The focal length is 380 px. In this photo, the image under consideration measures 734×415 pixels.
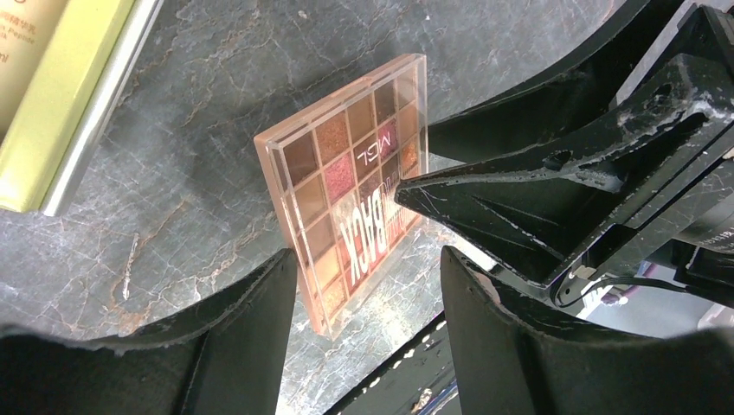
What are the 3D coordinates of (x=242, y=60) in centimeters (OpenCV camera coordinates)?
(-6.5, -7.4, 18.7)

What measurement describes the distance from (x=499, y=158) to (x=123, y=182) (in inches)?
6.70

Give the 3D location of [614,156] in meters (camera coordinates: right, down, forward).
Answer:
(0.076, -0.016, 0.117)

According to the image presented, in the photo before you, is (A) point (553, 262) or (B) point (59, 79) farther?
(A) point (553, 262)

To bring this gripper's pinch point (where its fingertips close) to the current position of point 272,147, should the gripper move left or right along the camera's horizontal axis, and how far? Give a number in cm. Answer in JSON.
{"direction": "left", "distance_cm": 3.2}

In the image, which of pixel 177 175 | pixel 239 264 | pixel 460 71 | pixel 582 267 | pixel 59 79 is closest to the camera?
pixel 59 79

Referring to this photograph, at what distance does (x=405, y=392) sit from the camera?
290 millimetres

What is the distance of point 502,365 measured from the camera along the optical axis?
0.080m

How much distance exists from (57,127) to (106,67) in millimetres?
23

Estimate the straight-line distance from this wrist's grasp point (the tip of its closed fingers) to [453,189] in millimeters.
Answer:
49

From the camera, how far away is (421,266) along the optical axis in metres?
0.271

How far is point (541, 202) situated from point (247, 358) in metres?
0.124

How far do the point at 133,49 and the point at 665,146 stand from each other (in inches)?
6.48

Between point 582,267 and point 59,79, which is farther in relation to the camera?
point 582,267

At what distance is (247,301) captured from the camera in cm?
9.0

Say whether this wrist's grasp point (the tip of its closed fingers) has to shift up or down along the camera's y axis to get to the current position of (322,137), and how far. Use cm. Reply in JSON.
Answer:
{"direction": "up", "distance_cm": 4.6}

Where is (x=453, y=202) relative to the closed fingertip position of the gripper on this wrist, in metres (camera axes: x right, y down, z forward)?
(0.039, -0.021, 0.022)

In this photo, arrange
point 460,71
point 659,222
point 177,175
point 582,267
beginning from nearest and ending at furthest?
1. point 659,222
2. point 582,267
3. point 177,175
4. point 460,71

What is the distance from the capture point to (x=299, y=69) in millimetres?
201

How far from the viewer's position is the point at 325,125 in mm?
142

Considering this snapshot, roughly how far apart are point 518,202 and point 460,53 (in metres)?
0.135

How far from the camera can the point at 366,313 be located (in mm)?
257

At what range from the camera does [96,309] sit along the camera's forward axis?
181 millimetres

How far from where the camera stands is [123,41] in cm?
11.4

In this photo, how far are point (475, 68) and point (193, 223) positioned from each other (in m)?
0.203

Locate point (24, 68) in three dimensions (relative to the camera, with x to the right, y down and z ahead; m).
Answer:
(-0.108, -0.044, 0.116)

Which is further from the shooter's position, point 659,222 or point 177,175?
point 177,175
